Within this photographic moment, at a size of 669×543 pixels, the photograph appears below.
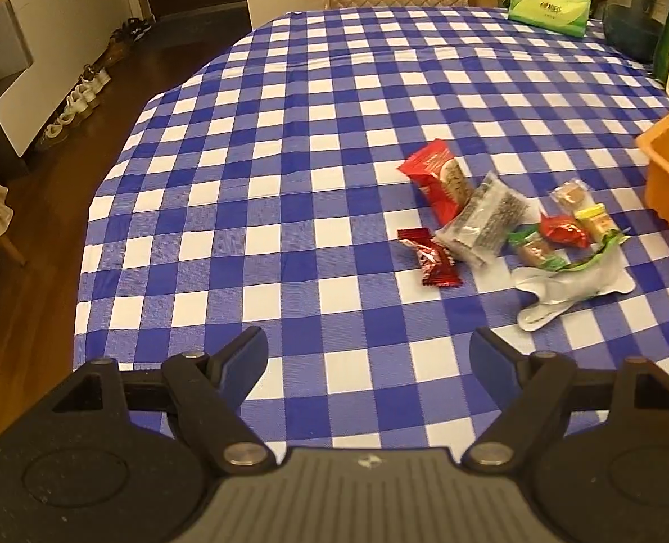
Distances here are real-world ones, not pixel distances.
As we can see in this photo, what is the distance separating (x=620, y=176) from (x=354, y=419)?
34.0 centimetres

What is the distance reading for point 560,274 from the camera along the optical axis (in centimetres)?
25.9

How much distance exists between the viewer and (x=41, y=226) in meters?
1.460

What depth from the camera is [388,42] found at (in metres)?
0.515

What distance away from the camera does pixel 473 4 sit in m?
1.007

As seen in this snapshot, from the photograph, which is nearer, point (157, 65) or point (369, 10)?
point (369, 10)

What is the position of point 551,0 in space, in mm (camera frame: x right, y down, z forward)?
(339, -425, 496)

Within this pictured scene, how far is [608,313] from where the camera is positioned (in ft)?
0.861

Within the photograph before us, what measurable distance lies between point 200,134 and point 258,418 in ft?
1.022

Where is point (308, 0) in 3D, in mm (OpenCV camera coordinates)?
(-107, -937, 1243)

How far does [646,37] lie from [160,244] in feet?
2.380

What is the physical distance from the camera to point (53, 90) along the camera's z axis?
5.831ft

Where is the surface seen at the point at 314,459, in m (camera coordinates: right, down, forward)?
(-0.004, 0.030, 0.062)

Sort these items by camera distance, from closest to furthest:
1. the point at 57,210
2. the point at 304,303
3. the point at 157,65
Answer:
the point at 304,303 < the point at 57,210 < the point at 157,65

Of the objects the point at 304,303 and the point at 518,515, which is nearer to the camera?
the point at 518,515

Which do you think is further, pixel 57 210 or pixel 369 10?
pixel 57 210

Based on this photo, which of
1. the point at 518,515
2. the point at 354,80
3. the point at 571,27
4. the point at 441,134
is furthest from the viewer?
the point at 571,27

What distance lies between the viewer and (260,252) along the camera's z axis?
323 mm

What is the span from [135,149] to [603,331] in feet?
1.572

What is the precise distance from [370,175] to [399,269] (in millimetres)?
101

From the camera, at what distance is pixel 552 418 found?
0.228 feet

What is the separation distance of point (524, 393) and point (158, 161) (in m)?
0.412

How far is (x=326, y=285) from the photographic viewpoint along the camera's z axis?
30.1cm
